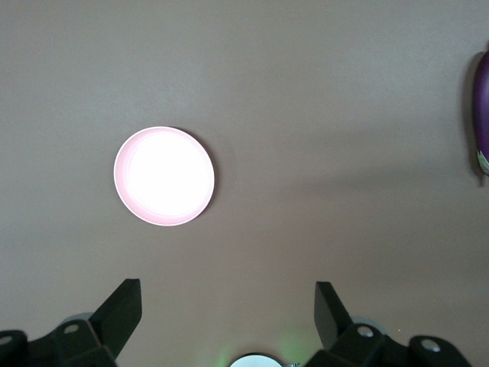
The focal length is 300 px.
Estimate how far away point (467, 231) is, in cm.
61.5
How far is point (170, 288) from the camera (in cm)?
66.3
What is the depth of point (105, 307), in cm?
12.0
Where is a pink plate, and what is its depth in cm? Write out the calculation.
Pixel: (164, 176)
Opposite edges: (114, 176), (214, 176)
Size in pixels = 214 - 114 = 100 px
Actual size ~ 19.6 cm
Depth = focal length * actual size / size in pixels = 300 * 19.6 / 100 = 58.8 cm
